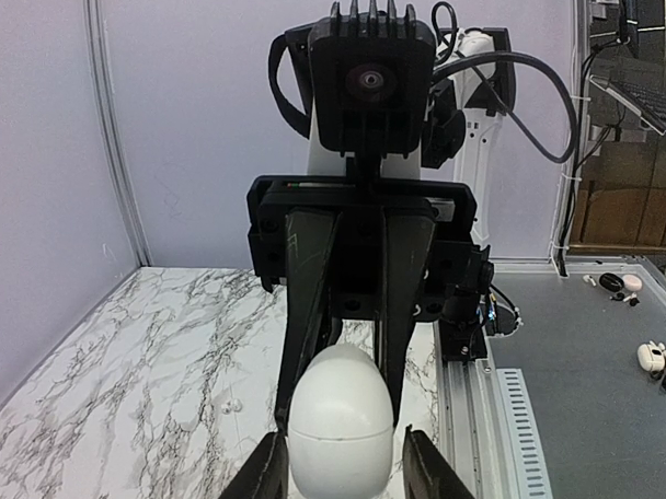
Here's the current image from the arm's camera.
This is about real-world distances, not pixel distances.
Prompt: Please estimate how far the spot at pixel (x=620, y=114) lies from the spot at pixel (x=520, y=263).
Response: Around 38.7 cm, point to point.

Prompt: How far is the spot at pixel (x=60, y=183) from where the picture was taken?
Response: The camera is 64.1 cm from the spot at pixel (x=60, y=183).

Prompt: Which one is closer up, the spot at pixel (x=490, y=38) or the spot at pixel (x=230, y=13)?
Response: It's the spot at pixel (x=490, y=38).

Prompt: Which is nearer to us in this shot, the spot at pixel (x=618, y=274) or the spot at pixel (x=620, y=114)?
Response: The spot at pixel (x=620, y=114) sits closer.

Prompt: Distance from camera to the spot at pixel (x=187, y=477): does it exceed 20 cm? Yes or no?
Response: yes

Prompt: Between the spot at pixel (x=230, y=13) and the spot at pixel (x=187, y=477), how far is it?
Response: 79.4 cm

